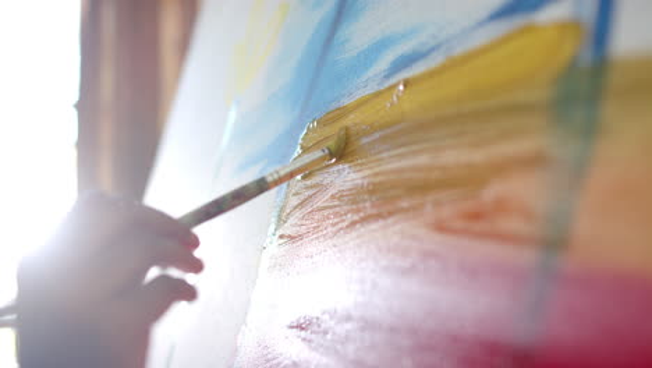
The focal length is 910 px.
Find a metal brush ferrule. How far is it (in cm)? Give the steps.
Pixel: (297, 167)
Edge pixels: (268, 183), (329, 151)
Size in pixels = sqrt((329 - 268)**2 + (183 - 151)**2) = 69 px
Real size ~ 3.9 cm
Distance = focal length * real size / size in pixels = 910 * 3.9 / 69 = 51.4 cm
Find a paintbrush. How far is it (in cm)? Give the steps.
Pixel: (268, 181)
Edge pixels: (184, 223), (346, 141)
Size in pixels = sqrt((346 - 184)**2 + (223 - 141)**2) = 182 px
Real size ~ 10.3 cm
Distance = focal length * real size / size in pixels = 910 * 10.3 / 182 = 51.5 cm
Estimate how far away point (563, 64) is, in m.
0.371
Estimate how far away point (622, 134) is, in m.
0.350
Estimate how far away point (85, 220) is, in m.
0.488
